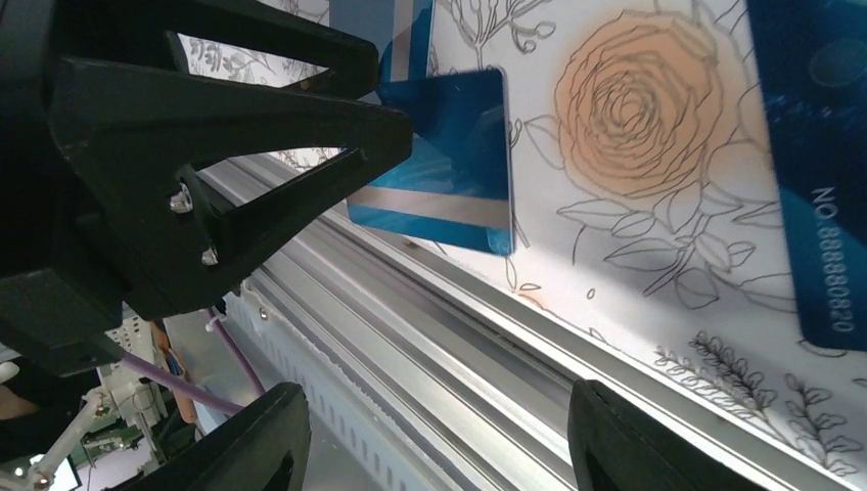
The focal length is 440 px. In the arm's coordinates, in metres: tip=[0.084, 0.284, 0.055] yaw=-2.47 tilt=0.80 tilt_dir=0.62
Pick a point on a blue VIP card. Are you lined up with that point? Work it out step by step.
Blue VIP card: pixel (808, 31)
Spot straight below the gripper: (568, 319)
Error right in the image ≈ 0.037 m
Error up in the image ≈ 0.073 m
Image right, in the arm's axes = (cos(yaw), sin(yaw)) = (cos(-2.47), sin(-2.47)) = (-0.783, -0.622)
Image up, in the arm's axes = (-sin(yaw), cos(yaw)) = (0.622, -0.783)
Move = error right · image right + error up · image up = 0.037 · (-0.783, -0.622) + 0.073 · (0.622, -0.783) = (0.016, -0.080) m
Goal = tip + move = (0.084, 0.284) + (0.016, -0.080) = (0.100, 0.204) m
Length of the move = √(0.016² + (-0.080)²) = 0.082 m
Lined up (within 0.02 m)? 0.082 ≥ 0.02, so no
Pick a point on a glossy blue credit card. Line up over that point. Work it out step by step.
Glossy blue credit card: pixel (438, 199)
Spot straight below the gripper: (568, 319)
Error right in the image ≈ -0.051 m
Error up in the image ≈ 0.025 m
Image right, in the arm's axes = (cos(yaw), sin(yaw)) = (cos(-2.47), sin(-2.47)) = (-0.783, -0.622)
Image up, in the arm's axes = (-sin(yaw), cos(yaw)) = (0.622, -0.783)
Move = error right · image right + error up · image up = -0.051 · (-0.783, -0.622) + 0.025 · (0.622, -0.783) = (0.055, 0.012) m
Goal = tip + move = (0.084, 0.284) + (0.055, 0.012) = (0.139, 0.296) m
Length of the move = √(0.055² + 0.012²) = 0.056 m
Lined up before the move (within 0.02 m)? 0.056 ≥ 0.02, so no
